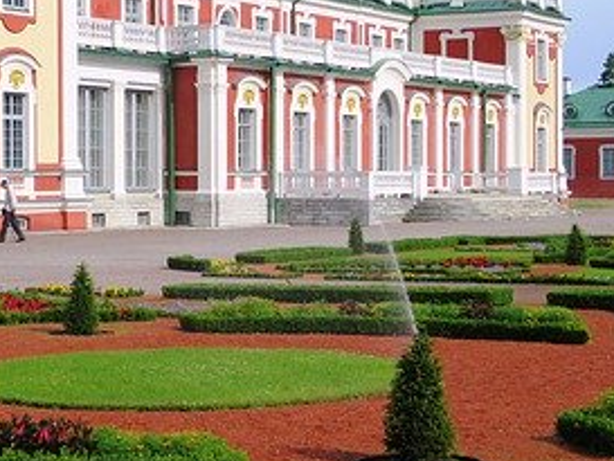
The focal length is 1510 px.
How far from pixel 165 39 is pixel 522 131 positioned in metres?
24.6

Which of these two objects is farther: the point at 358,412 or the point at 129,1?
the point at 129,1

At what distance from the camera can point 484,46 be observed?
220ft

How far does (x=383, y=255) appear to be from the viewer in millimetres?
25727

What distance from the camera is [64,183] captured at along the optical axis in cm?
4094

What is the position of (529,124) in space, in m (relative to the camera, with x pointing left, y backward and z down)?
(-9.83, -67.47, -4.68)

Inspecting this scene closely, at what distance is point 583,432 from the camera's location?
1139 cm

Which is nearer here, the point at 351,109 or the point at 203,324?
the point at 203,324

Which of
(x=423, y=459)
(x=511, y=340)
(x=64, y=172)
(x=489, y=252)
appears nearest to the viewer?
(x=423, y=459)

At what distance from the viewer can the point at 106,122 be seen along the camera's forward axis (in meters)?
44.5

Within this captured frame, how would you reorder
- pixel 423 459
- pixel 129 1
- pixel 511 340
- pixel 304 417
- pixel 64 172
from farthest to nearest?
pixel 129 1 > pixel 64 172 > pixel 511 340 > pixel 304 417 > pixel 423 459

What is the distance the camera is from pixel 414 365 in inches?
412

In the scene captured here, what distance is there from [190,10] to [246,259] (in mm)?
25344

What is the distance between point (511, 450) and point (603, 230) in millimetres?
33470

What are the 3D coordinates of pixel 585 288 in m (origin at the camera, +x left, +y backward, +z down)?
(-4.20, -23.12, 0.88)

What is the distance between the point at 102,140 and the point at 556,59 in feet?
103

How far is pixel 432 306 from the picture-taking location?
20.4 meters

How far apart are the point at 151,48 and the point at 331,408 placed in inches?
1345

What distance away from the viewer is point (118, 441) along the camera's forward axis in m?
10.4

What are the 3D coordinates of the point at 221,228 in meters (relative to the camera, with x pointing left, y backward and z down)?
(2.57, -45.44, -0.07)

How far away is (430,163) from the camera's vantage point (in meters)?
59.1

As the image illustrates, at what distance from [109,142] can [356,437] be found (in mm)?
33566
